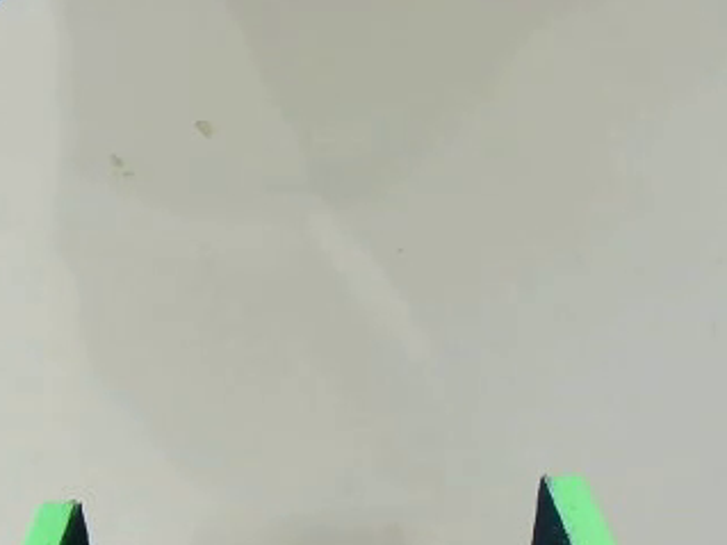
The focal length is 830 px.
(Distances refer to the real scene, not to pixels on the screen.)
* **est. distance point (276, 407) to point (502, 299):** 13.1 centimetres
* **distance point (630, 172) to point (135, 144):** 28.5 centimetres
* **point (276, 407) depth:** 42.9 centimetres
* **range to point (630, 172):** 43.7 centimetres
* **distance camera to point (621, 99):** 44.7 centimetres
